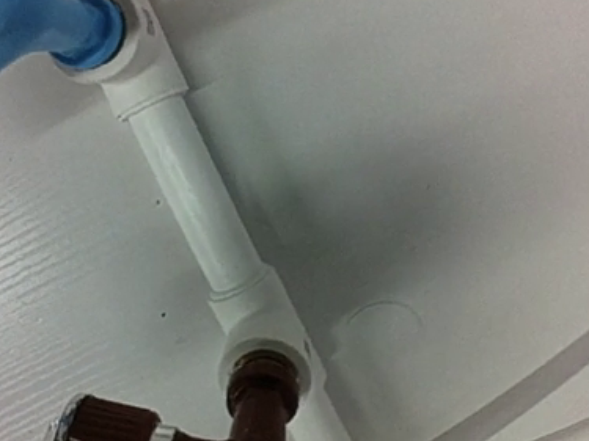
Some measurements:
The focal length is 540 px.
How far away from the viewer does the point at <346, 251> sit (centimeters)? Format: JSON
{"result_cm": 27.7}

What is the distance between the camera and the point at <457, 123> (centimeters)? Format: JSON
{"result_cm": 29.3}

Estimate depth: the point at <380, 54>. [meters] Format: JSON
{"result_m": 0.276}

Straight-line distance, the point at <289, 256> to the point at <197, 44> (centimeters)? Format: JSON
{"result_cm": 11.3}

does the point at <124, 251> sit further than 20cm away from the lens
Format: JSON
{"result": true}

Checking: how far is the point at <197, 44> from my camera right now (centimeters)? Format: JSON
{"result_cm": 24.6}

